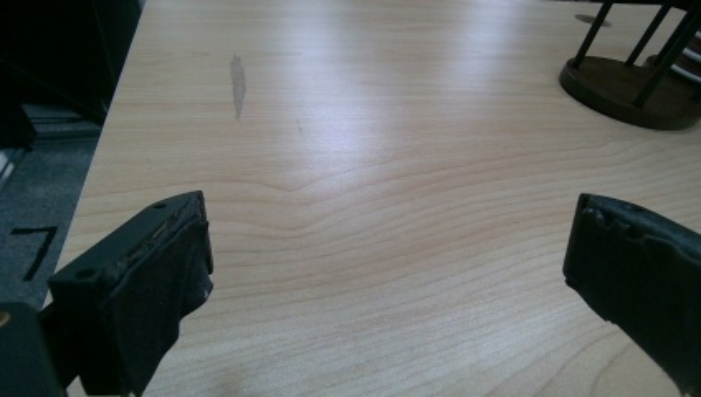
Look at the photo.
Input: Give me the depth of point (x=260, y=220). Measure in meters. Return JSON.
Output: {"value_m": 0.16}
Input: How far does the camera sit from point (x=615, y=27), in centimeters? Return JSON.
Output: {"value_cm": 48}
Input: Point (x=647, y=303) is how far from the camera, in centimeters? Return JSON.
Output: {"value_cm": 7}
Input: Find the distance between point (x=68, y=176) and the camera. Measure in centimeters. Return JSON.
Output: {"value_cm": 105}
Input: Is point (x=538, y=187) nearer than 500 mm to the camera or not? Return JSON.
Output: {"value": true}
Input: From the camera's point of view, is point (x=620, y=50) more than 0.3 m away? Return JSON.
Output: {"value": true}
